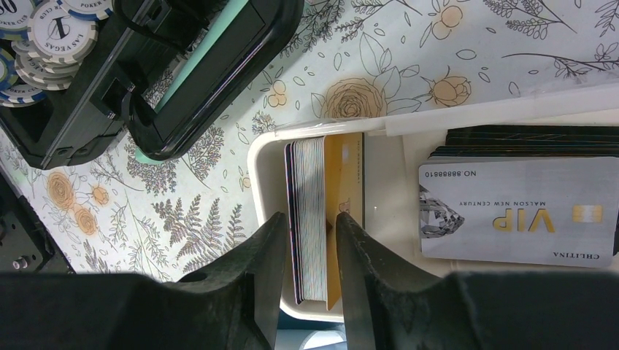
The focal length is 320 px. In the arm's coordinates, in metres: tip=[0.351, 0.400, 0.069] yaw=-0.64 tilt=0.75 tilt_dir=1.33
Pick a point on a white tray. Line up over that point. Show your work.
White tray: pixel (396, 153)
Where the gripper would land: (311, 216)
Error right in the image ≈ 0.031 m
Error up in the image ≈ 0.025 m
Image right, in the arm's axes = (cos(yaw), sin(yaw)) = (cos(-0.64), sin(-0.64)) = (0.802, -0.597)
Image up, in the arm's axes = (-sin(yaw), cos(yaw)) = (0.597, 0.802)
Move = error right × image right + error up × image up = 0.031 × (0.802, -0.597) + 0.025 × (0.597, 0.802) = (0.040, 0.002) m
Target = tip + move = (0.351, 0.400) + (0.040, 0.002) = (0.391, 0.402) m
Distance to move = √(0.040² + 0.002²) = 0.040 m
Already lined up (within 0.02 m)? 0.040 ≥ 0.02, so no
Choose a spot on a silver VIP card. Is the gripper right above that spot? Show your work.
Silver VIP card: pixel (521, 211)
Where the gripper would land: (311, 216)
Error right in the image ≈ 0.096 m
Error up in the image ≈ -0.001 m
Image right, in the arm's axes = (cos(yaw), sin(yaw)) = (cos(-0.64), sin(-0.64)) = (0.802, -0.597)
Image up, in the arm's axes = (-sin(yaw), cos(yaw)) = (0.597, 0.802)
Move = error right × image right + error up × image up = 0.096 × (0.802, -0.597) + (-0.001) × (0.597, 0.802) = (0.076, -0.058) m
Target = tip + move = (0.351, 0.400) + (0.076, -0.058) = (0.427, 0.342) m
Distance to move = √(0.076² + (-0.058)²) = 0.096 m
Lined up (within 0.02 m)? 0.096 ≥ 0.02, so no
